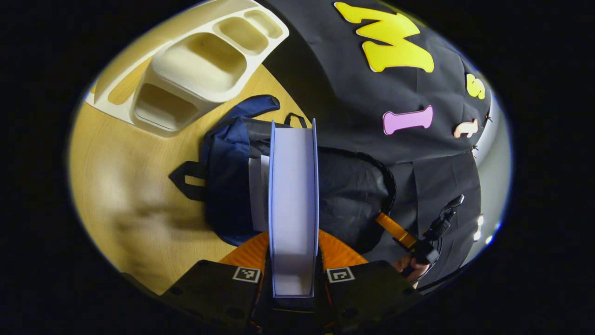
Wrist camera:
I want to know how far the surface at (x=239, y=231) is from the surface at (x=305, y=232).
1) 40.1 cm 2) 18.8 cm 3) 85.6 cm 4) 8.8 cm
2
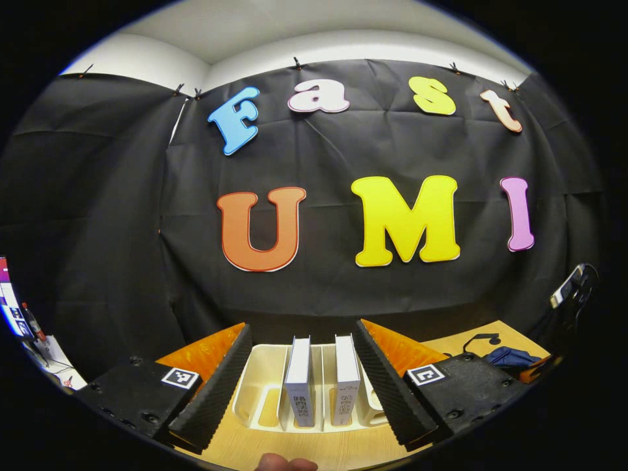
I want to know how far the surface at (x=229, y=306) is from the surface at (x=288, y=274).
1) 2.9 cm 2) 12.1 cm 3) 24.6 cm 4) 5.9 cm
3
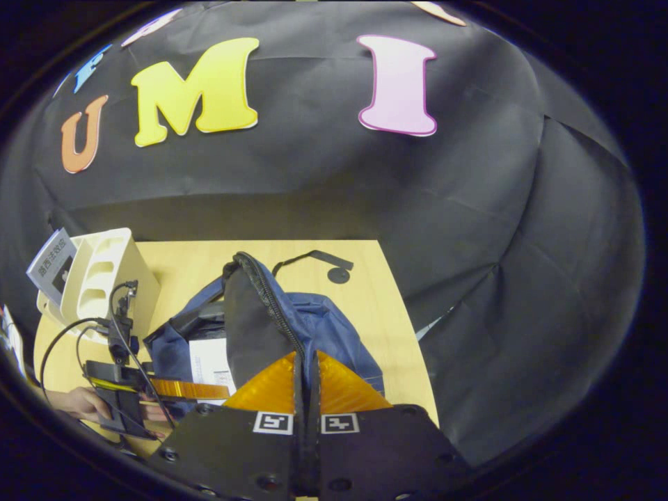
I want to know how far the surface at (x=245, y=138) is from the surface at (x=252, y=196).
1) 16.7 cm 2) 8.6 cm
1
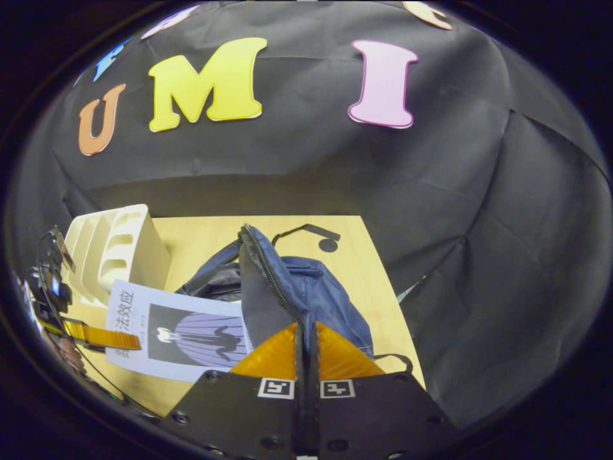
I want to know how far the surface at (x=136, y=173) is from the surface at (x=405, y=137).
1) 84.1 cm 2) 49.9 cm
1
